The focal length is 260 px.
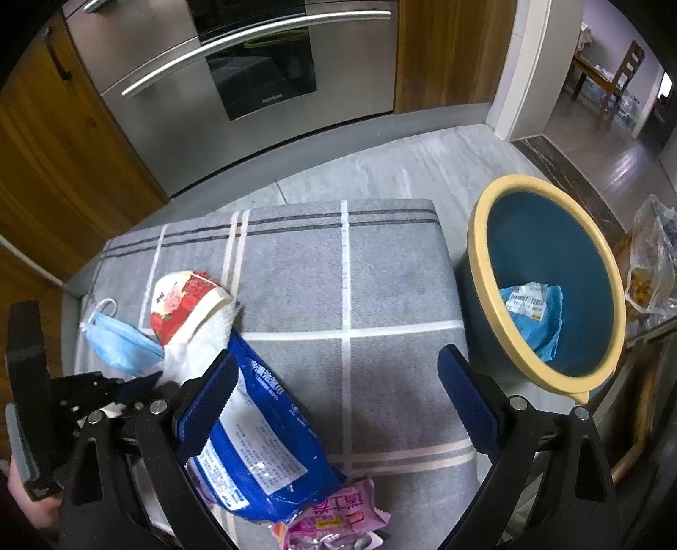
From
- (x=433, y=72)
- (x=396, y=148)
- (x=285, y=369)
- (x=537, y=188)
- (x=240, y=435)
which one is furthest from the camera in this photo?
(x=396, y=148)

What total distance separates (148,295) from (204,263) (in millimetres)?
89

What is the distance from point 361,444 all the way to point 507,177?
1.029 feet

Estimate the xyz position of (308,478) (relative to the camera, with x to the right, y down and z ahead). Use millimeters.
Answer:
(-20, 134, 138)

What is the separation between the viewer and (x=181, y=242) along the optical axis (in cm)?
28.2

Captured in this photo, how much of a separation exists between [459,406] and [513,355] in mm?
126

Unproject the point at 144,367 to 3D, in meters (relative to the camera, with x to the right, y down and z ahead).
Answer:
(-0.207, 0.094, 0.210)

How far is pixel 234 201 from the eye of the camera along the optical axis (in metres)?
0.609

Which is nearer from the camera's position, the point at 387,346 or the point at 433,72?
the point at 387,346

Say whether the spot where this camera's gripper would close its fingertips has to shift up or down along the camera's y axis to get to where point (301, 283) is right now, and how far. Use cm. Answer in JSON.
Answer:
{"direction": "up", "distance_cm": 3.3}

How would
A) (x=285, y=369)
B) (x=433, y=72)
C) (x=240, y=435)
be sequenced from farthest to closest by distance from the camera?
(x=433, y=72)
(x=285, y=369)
(x=240, y=435)

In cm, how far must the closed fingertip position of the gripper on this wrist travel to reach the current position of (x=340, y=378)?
9.5

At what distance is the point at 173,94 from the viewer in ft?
0.994

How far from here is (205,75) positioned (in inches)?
12.04

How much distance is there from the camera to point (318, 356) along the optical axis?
0.723 feet

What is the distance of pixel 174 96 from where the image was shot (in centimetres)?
30.7

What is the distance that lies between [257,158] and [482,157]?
0.631 meters

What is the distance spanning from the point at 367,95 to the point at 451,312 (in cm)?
53.4

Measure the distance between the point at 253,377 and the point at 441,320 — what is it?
0.171m

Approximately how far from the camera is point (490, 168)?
2.008ft

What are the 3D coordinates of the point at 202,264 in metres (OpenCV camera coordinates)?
(-0.155, -0.017, 0.268)

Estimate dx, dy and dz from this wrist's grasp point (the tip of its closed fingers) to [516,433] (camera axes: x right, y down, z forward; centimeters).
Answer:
(4.9, 0.7, -7.8)

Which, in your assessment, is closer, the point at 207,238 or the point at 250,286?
the point at 250,286

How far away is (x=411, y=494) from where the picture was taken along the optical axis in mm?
160

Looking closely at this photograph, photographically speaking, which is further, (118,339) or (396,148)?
(396,148)

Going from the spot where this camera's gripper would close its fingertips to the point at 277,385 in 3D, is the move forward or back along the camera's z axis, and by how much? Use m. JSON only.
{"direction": "forward", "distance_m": 0.066}

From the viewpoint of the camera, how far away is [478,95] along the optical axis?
583 millimetres
